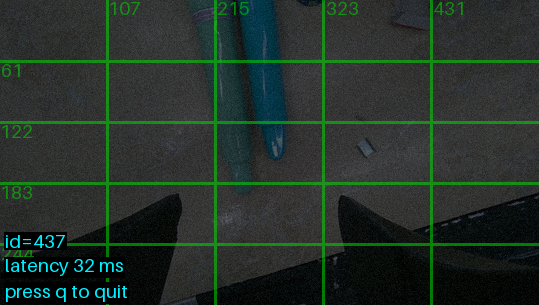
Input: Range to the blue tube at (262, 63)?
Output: 0.254 m.
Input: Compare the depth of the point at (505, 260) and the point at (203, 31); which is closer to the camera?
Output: The point at (203, 31).
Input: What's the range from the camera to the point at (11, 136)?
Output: 0.299 m.
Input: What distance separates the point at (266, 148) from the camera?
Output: 0.278 m.
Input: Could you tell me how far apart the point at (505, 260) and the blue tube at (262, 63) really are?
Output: 0.347 m.
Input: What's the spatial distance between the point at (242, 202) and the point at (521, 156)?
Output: 0.312 m.
